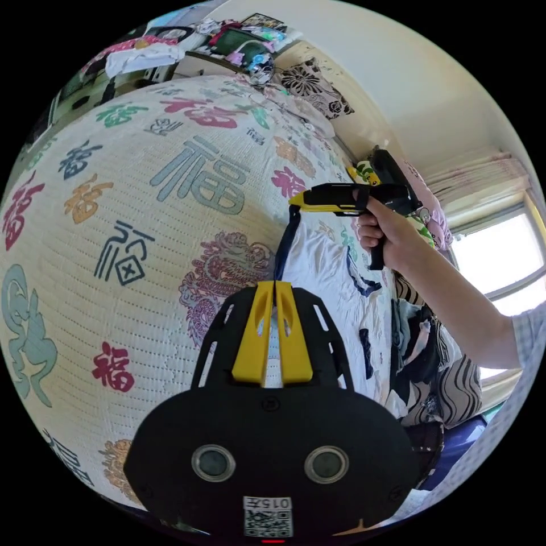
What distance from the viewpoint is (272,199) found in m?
0.279

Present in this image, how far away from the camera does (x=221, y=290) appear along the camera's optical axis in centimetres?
17.9

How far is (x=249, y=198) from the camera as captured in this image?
9.56 inches

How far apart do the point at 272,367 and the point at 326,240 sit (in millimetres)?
292

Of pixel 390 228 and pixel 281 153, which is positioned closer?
pixel 390 228

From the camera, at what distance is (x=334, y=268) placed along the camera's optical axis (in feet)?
1.141

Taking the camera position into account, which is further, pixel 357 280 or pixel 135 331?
pixel 357 280

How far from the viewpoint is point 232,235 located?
206 mm

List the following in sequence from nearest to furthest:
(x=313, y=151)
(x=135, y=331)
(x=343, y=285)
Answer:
(x=135, y=331) → (x=343, y=285) → (x=313, y=151)

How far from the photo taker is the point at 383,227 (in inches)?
6.58

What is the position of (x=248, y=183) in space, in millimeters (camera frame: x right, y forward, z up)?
(-46, 252, 165)

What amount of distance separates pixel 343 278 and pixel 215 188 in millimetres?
326

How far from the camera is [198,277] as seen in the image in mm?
165

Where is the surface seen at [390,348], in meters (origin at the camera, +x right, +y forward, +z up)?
(0.519, 0.566, -0.318)

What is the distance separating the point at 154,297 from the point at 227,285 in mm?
84

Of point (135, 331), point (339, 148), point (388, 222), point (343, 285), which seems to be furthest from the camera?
point (339, 148)

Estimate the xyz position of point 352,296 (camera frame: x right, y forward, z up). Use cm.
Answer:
(19.6, 37.3, -4.7)

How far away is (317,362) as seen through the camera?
0.065 m

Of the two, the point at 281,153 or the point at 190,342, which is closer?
the point at 190,342

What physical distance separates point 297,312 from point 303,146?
68.2 cm

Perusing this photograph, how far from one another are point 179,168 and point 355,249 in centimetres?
50.0

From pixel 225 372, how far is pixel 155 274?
0.132m

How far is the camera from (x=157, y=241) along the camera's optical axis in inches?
5.62
